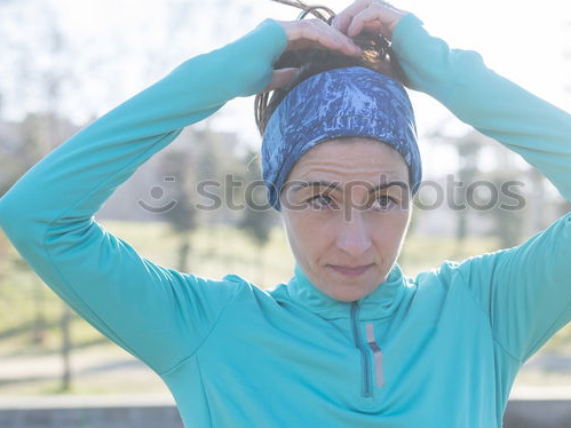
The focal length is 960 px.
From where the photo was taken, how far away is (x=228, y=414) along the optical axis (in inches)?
54.8

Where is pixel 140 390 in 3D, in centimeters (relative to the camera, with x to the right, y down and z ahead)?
(-153, 187, 1023)

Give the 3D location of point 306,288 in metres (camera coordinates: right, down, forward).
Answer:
(0.03, 0.12, 1.48)

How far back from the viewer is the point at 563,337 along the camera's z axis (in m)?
19.2

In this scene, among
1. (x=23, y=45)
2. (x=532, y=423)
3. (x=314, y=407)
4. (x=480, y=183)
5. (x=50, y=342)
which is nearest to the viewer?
(x=314, y=407)

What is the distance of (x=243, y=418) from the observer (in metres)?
1.38

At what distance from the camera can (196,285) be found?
1478 millimetres

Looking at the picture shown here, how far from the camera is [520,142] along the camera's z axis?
1502mm

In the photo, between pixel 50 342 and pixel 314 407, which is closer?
pixel 314 407

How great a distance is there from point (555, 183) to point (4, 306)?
19.8 metres

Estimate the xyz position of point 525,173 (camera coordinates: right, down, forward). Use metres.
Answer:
(6.28, -1.06, 24.71)

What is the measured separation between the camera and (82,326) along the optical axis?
18894 mm

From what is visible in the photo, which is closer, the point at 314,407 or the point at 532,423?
the point at 314,407

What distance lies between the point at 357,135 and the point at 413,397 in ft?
1.29

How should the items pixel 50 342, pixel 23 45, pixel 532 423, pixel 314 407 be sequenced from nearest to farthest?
1. pixel 314 407
2. pixel 532 423
3. pixel 50 342
4. pixel 23 45

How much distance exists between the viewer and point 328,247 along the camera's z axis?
144cm

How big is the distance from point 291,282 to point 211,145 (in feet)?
75.1

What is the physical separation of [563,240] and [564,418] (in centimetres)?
633

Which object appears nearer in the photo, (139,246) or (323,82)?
(323,82)

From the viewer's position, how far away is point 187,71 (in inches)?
57.5

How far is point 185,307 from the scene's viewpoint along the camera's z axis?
1.45 m

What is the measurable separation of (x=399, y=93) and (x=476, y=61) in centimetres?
14

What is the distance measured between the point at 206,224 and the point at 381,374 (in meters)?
29.1
